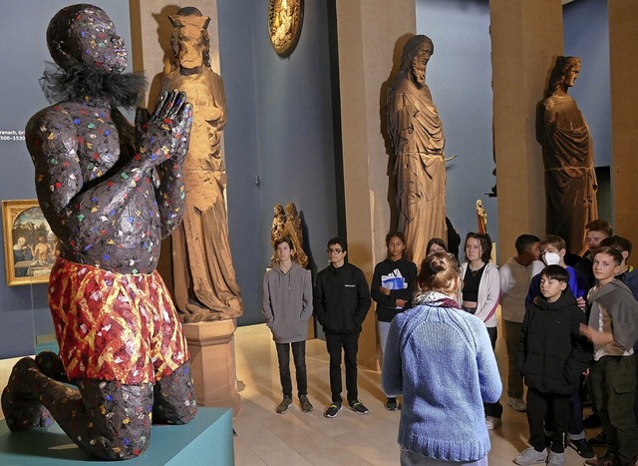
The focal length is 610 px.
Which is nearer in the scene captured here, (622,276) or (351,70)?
(622,276)

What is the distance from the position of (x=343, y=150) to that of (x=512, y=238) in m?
2.42

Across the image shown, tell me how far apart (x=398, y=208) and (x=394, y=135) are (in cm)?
85

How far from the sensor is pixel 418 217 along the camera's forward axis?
6895 millimetres

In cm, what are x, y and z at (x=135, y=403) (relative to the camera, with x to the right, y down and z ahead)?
(-62, 57, 204)

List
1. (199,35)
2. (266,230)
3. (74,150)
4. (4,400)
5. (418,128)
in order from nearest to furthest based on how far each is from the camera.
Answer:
(74,150) < (4,400) < (199,35) < (418,128) < (266,230)

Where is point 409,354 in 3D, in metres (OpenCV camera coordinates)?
(0.38, 0.51, 2.58)

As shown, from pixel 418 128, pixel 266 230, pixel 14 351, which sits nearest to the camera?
pixel 418 128

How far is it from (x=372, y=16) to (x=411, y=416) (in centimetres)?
580

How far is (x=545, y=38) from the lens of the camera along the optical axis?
7641 mm

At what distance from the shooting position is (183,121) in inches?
84.8

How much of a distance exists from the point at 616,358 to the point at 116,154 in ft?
10.9

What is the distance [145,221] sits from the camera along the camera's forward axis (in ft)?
7.15

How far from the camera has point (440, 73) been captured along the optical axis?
12.0 meters

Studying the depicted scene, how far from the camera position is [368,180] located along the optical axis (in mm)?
7234

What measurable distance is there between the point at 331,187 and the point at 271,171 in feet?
7.08

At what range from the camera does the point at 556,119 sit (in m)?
7.13

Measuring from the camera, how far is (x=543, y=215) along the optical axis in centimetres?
757

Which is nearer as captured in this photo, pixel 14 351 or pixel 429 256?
pixel 429 256

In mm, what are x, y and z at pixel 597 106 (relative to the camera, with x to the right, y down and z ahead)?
(5706, -2593, 12461)

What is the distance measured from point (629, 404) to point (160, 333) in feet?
10.3

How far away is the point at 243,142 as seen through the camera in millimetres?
11242

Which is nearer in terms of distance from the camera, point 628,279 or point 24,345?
point 628,279
